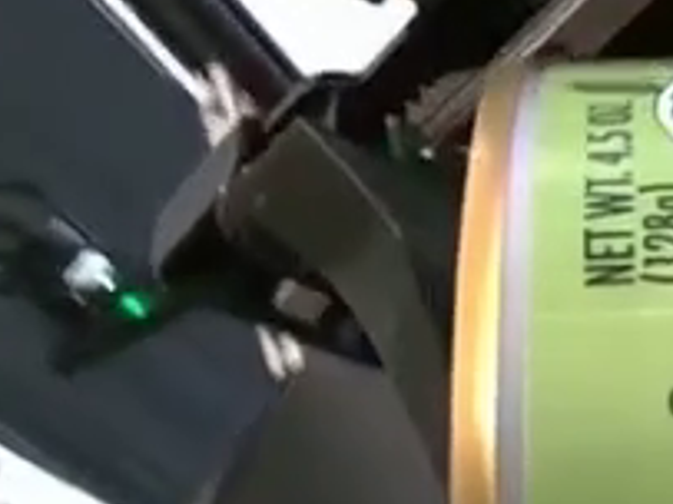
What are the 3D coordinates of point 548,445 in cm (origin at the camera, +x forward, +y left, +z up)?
(6.7, -1.3, -1.2)

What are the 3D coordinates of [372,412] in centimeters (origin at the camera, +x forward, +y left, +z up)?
(38.8, -1.3, -5.7)

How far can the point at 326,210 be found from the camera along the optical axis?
7.03 inches

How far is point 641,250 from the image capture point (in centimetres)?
7.1

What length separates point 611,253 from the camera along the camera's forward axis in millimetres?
72

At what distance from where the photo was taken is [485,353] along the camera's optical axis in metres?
0.072

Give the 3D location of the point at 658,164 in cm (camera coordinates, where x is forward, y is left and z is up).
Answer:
(7.6, -2.3, 0.7)

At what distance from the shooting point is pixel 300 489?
38.6 cm

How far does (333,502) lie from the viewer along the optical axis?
36.3 cm

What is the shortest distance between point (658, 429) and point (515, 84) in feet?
0.113

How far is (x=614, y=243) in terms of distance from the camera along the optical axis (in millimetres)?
72

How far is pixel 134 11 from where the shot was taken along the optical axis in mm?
543

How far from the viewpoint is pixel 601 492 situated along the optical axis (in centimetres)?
6.5
